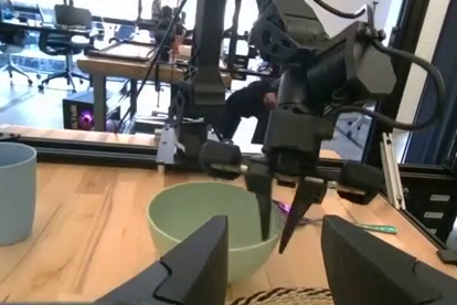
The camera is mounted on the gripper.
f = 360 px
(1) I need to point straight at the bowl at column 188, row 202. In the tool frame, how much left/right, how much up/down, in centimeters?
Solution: 9 centimeters to the left; 15 centimeters down
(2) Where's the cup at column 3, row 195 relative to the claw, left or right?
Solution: Left
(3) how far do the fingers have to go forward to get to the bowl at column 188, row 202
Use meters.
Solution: 0.34 meters
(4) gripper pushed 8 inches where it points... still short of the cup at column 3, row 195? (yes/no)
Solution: Yes
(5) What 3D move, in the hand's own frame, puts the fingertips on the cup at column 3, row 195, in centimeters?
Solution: 28 centimeters to the left; 10 centimeters down; 26 centimeters forward
